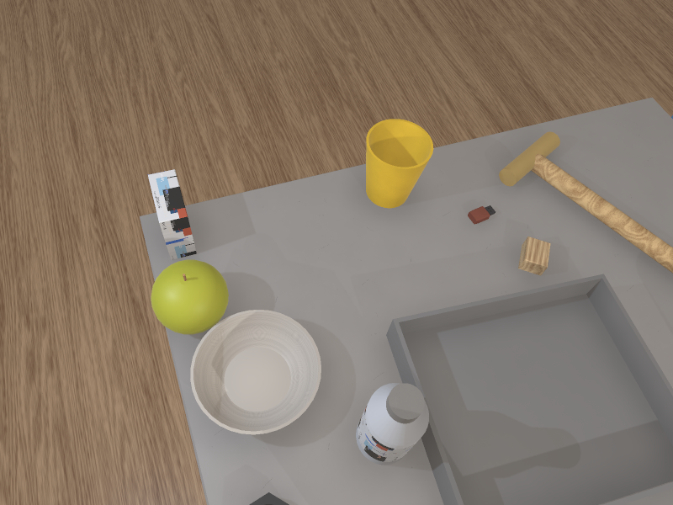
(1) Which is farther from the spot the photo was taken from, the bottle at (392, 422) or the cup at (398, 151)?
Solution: The cup
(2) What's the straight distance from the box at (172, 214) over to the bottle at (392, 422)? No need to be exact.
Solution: About 312 millimetres
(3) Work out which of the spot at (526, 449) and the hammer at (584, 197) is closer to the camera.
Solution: The spot at (526, 449)
